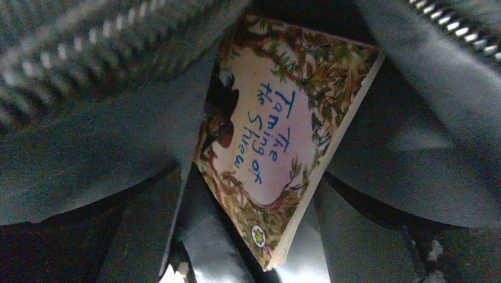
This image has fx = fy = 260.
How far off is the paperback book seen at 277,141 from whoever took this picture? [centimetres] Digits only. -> 14.2
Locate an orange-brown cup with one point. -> No orange-brown cup in view
